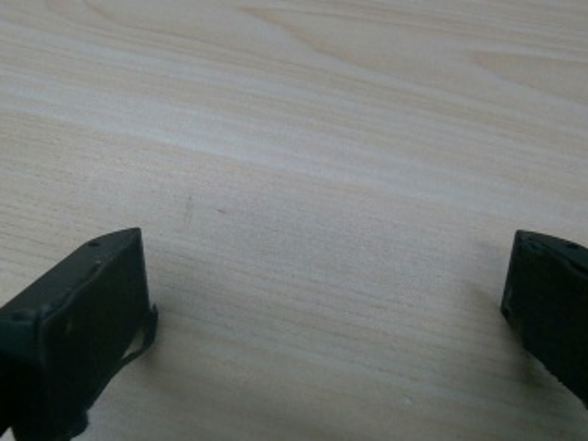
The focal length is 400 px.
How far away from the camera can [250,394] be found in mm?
92

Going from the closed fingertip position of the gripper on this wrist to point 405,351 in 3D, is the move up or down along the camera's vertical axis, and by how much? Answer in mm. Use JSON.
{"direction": "down", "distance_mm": 25}

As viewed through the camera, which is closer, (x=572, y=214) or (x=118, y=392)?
(x=118, y=392)

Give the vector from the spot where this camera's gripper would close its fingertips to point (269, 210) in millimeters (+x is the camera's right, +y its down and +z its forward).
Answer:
(-15, -9, 1)

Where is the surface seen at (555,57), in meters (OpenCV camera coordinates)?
(0.094, -0.059, 0.144)

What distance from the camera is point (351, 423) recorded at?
89 mm

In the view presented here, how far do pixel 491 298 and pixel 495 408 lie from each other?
26 millimetres

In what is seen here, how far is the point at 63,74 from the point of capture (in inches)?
5.45

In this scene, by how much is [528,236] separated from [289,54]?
0.101 metres

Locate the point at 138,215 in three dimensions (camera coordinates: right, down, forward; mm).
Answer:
(-44, -1, 113)

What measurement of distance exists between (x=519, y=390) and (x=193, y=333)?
0.256 ft

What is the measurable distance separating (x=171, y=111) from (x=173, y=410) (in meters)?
0.090

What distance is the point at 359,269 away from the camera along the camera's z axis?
0.348 feet

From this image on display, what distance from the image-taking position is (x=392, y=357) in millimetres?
96

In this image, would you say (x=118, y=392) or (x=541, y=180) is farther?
(x=541, y=180)

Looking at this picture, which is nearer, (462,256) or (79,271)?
(79,271)

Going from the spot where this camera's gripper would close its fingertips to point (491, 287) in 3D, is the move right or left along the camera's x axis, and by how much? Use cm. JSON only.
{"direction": "right", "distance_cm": 4.4}

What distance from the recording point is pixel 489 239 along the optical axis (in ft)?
0.362

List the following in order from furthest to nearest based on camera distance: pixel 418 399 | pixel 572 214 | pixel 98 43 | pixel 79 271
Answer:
pixel 98 43 → pixel 572 214 → pixel 418 399 → pixel 79 271

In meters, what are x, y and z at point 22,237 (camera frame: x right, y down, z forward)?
(-0.075, 0.005, 0.109)

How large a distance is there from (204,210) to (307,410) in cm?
5.9

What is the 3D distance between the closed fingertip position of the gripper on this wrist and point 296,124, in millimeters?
41

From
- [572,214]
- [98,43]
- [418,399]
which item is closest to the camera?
[418,399]

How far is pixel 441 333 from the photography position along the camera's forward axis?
0.099m

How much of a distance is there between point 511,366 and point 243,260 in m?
0.071

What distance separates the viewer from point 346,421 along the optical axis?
9.0 cm

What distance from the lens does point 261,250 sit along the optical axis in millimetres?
108
